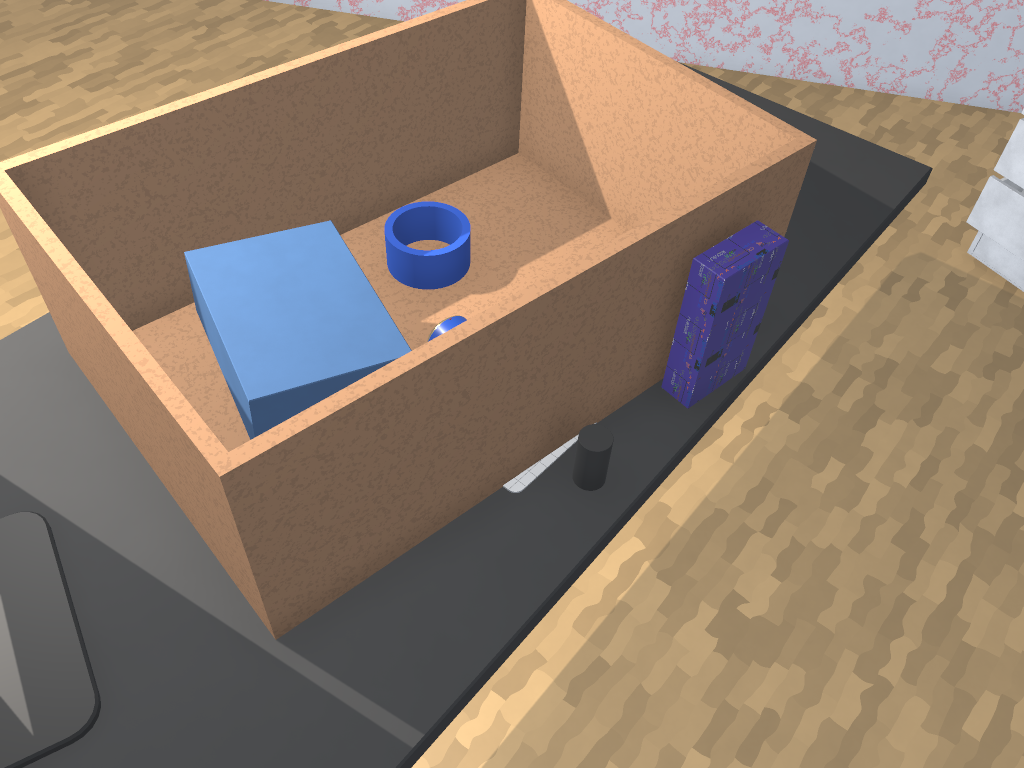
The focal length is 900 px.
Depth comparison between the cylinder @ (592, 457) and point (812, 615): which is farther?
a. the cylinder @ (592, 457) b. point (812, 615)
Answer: b
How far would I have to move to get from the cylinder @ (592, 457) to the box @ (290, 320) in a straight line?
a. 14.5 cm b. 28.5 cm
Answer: b
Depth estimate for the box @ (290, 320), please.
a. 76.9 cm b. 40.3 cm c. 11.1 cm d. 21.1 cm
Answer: a
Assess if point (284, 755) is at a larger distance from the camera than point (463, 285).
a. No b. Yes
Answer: a
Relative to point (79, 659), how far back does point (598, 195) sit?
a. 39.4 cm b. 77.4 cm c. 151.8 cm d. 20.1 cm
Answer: a
